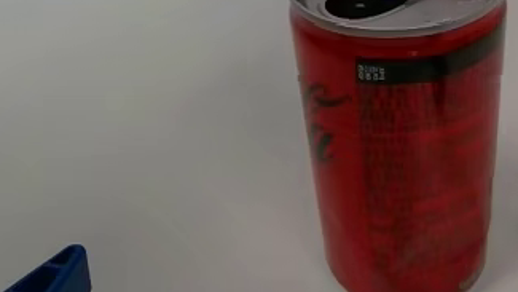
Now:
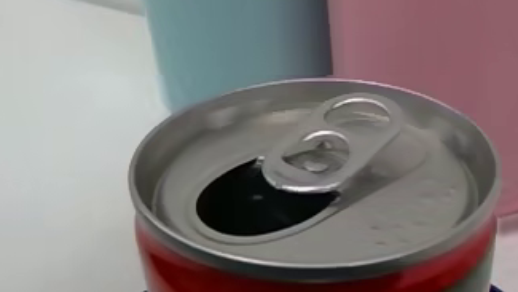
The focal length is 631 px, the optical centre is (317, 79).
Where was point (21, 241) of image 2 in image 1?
[49, 4]
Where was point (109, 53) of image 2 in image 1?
out of view
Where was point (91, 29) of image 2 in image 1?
out of view
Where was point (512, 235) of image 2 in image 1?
out of view
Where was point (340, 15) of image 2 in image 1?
out of view
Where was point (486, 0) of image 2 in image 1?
out of view
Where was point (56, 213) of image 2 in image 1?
out of view
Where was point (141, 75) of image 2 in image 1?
out of view
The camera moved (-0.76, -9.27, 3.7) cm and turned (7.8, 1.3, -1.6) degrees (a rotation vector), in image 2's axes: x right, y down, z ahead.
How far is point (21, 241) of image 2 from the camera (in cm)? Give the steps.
In image 1: (49, 4)
Lens distortion: small
With the camera's turn undone = (49, 4) rotated by (-7.8, -1.3, 1.6) degrees = (35, 82)
Parallax in y = 82 - 241 = -159 px
Pixels from centre = 82 - 79 = 3 px
Depth = (focal length * move down - pixels from centre * move ahead) / parallax = (631 * (-9.27) - 3 * 3.7) / (-159) = (-5849.37 - 11.1) / (-159) = -5860.47 / (-159) = 36.9 cm
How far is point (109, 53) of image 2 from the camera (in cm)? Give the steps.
In image 1: out of view, so can't triangulate
Depth ~ 59.7 cm
